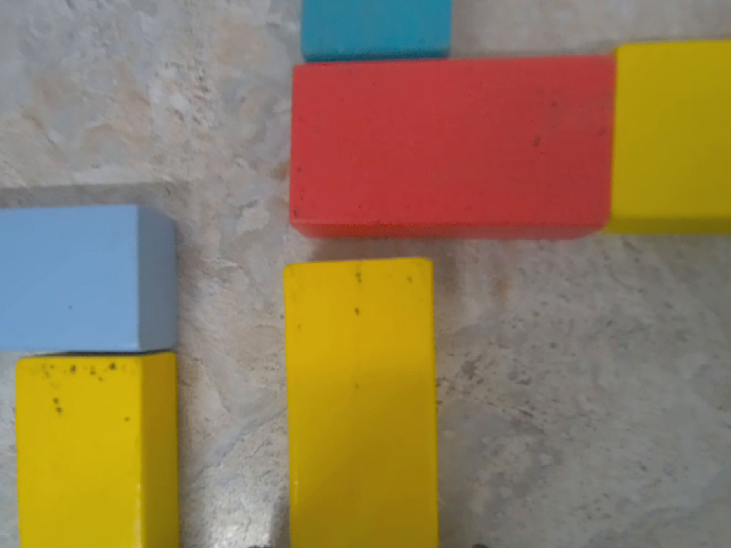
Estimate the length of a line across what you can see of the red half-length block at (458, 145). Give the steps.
Real size ≈ 6.1 cm
Edges: (291, 145), (612, 146)
Size in pixels = √((612 - 291)² + (146 - 145)²) = 321 px
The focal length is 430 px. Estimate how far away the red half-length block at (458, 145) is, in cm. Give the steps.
Depth = focal length · real size / size in pixels = 430 · 6.1 / 321 = 8.2 cm
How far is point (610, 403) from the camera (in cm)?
9.4
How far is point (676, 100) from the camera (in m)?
0.078
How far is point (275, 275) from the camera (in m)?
0.101
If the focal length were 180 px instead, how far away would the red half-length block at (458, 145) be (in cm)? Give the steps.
Depth = focal length · real size / size in pixels = 180 · 6.1 / 321 = 3.4 cm
